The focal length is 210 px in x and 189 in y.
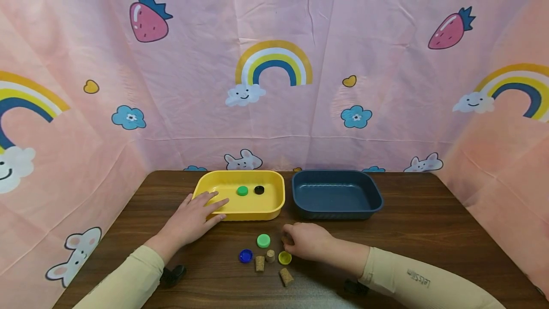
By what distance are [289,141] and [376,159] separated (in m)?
0.305

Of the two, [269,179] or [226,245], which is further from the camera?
[269,179]

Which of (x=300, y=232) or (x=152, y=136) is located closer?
(x=300, y=232)

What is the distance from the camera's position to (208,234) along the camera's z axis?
20.63 inches

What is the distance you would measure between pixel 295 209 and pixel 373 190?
0.231 m

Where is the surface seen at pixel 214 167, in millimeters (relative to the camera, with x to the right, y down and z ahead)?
(-234, 52, 709)

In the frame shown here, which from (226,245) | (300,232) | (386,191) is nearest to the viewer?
(300,232)

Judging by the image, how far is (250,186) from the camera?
2.158 feet

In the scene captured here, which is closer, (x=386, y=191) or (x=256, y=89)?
(x=256, y=89)

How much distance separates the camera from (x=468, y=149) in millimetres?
601

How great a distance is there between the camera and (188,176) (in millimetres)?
700

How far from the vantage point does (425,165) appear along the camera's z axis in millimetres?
725

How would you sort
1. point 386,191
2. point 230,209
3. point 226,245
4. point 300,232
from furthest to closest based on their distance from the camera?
point 386,191 → point 230,209 → point 226,245 → point 300,232

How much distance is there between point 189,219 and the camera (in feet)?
1.483

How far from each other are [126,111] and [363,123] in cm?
65.6

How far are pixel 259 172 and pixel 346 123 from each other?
0.314m

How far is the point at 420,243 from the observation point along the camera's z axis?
52.0 cm

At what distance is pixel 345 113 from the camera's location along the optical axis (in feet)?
1.872

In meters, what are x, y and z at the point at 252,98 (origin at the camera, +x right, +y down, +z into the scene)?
(-0.079, -0.159, 0.534)

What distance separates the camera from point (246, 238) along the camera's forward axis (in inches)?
20.39

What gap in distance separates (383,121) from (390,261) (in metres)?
0.401

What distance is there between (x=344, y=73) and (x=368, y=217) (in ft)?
1.397

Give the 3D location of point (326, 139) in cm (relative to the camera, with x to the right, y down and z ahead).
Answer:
(13.5, -4.8, 63.8)
